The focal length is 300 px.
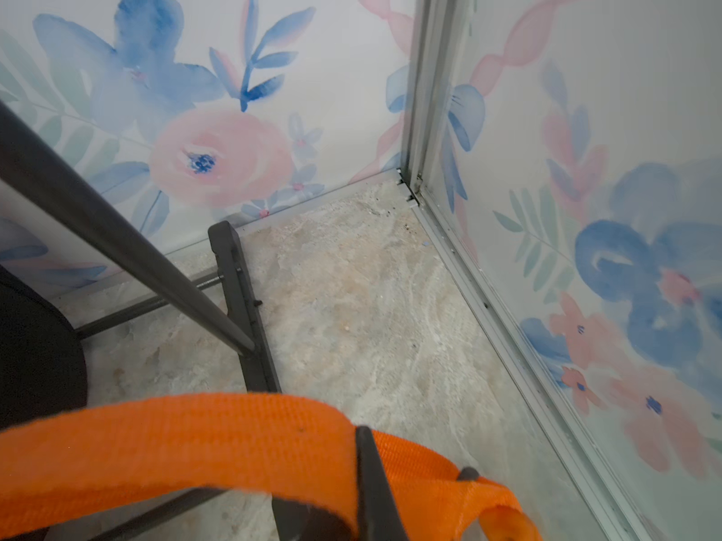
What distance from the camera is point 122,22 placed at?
0.215 meters

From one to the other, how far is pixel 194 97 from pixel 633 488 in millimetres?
513

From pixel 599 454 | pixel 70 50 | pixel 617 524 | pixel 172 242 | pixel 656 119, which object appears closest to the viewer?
pixel 656 119

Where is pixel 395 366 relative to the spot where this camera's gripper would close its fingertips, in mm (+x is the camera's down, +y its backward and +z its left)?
(41, -216, -34)

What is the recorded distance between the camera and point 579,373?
29.2 cm

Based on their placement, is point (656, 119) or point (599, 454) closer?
point (656, 119)

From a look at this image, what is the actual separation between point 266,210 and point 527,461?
15.13 inches

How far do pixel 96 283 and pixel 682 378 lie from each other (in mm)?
565

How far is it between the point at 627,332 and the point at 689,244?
0.265 feet

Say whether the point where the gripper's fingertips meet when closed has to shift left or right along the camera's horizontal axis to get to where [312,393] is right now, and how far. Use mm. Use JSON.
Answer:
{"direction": "left", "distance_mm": 48}

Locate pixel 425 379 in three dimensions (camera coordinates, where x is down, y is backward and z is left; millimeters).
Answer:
(103, -305, -64)

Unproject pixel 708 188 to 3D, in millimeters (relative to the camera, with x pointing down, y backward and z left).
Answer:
(-40, -158, -180)

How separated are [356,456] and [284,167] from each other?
34.1 centimetres

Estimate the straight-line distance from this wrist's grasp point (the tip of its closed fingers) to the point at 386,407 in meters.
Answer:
0.215

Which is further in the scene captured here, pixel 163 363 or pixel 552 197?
pixel 163 363

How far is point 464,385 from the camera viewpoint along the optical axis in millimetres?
302

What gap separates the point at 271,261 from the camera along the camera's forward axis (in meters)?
0.366

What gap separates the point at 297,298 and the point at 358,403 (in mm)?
126

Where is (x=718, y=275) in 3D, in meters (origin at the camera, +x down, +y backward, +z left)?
(0.003, -0.166, -0.195)

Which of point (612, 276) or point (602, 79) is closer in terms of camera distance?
point (602, 79)

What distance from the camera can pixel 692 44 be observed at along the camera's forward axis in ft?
0.480

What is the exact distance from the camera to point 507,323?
34.7 cm

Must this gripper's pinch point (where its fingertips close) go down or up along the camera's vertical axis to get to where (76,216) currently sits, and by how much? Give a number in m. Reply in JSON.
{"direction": "up", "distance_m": 0.070}

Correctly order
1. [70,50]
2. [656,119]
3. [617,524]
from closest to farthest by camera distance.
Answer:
1. [656,119]
2. [70,50]
3. [617,524]

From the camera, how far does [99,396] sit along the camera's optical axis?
30.4 centimetres

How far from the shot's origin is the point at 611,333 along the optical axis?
24.4cm

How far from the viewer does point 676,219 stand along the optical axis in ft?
0.577
